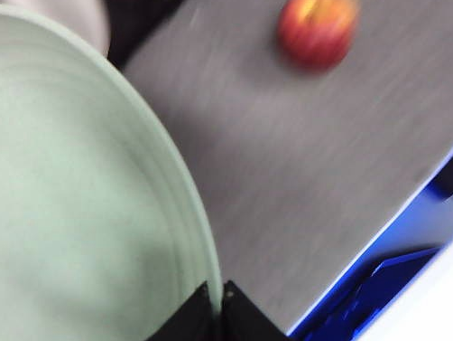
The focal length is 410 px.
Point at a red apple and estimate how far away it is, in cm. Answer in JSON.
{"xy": [317, 29], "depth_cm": 39.2}
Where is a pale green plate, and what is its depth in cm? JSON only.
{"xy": [40, 203], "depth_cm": 17.6}
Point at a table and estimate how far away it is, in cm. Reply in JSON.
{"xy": [283, 175], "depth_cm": 41.4}
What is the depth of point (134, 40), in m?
0.475
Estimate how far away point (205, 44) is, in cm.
47.4
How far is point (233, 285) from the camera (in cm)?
12.7
